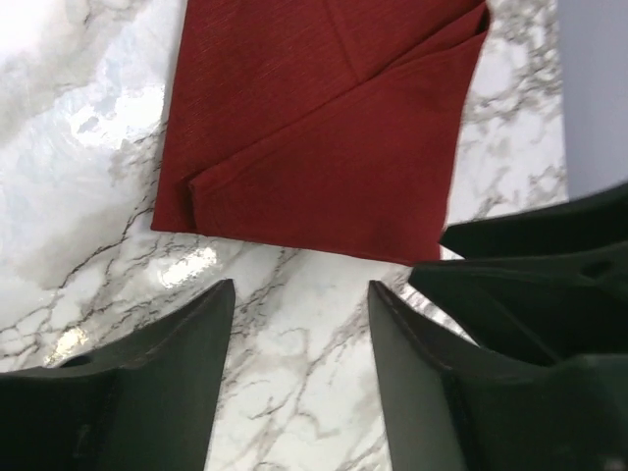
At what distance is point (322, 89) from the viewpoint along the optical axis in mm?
245

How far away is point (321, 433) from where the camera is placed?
0.992ft

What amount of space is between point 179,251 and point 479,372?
0.182 metres

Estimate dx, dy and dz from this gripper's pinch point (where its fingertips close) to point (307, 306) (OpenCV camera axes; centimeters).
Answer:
(0.0, 2.9, 12.5)

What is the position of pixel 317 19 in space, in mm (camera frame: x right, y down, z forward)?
(0, -136, 235)

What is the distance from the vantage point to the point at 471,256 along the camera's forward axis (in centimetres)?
20.8

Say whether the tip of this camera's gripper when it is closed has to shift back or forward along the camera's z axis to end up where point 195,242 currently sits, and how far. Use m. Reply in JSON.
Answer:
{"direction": "forward", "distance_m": 0.069}

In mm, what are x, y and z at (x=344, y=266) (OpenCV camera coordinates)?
(21, 20, 288)

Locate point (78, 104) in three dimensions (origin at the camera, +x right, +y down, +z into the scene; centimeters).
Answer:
(-10.9, -6.2, 17.4)

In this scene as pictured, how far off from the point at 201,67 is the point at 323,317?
182 millimetres

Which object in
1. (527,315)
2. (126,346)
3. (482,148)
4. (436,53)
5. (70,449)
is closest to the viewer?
(70,449)

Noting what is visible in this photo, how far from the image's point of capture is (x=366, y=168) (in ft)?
0.890

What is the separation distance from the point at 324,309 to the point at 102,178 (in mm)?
168

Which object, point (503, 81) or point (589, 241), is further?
point (503, 81)

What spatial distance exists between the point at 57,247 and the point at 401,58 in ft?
0.823

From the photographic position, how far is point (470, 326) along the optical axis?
0.577 ft

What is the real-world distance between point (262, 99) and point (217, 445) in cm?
21.9

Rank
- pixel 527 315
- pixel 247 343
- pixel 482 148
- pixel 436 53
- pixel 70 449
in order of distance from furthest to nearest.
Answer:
1. pixel 482 148
2. pixel 436 53
3. pixel 247 343
4. pixel 527 315
5. pixel 70 449

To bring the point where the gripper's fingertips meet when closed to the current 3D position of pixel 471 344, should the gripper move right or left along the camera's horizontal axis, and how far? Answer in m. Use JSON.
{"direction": "right", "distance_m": 0.041}

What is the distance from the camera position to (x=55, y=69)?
16.7 centimetres

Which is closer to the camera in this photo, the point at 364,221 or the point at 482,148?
the point at 364,221

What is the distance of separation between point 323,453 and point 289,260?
6.59 inches

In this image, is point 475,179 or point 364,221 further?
point 475,179

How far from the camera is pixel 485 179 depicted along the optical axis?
383 mm

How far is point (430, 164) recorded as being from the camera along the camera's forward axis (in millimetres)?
303

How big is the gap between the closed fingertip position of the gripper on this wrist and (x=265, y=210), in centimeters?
8.8

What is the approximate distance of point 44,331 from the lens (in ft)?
0.593
